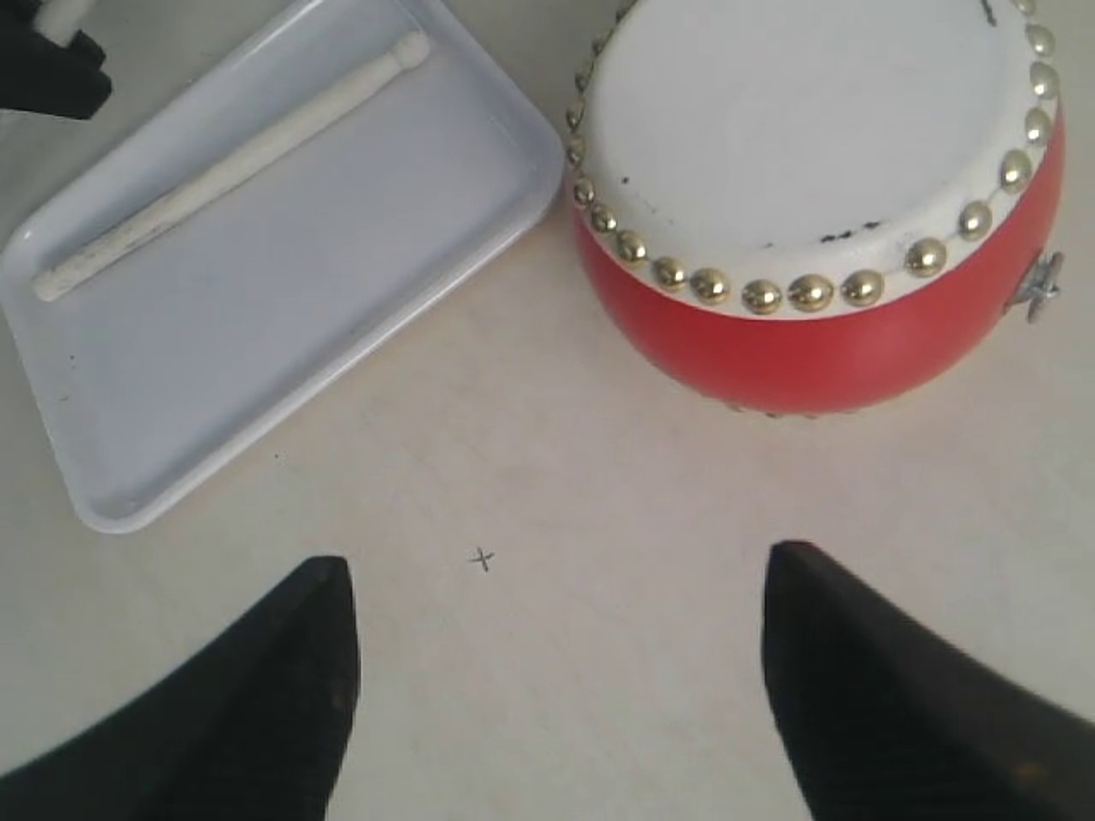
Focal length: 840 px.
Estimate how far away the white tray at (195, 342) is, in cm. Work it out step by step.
Real size ~ 26.2 cm
Edges: (39, 406), (489, 56)
Size in the image = sqrt((489 - 39)**2 + (406 - 56)**2) = 570 px
Depth = focal length * real size / size in the image = 840 * 26.2 / 570 = 38.6 cm
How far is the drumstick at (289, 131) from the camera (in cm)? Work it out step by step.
Real size ~ 22.6 cm
Edges: (39, 295), (428, 41)
Size in the image = sqrt((428 - 39)**2 + (295 - 41)**2) = 465 px
Depth = focal length * real size / size in the image = 840 * 22.6 / 465 = 40.8 cm
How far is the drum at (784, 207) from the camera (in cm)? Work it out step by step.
Real size ~ 12.3 cm
Edges: (574, 207), (1056, 207)
Size in the image = 1056 - 574 = 482 px
Depth = focal length * real size / size in the image = 840 * 12.3 / 482 = 21.4 cm
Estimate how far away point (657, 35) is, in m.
0.229
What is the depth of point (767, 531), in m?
0.279
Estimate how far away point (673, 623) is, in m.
0.279
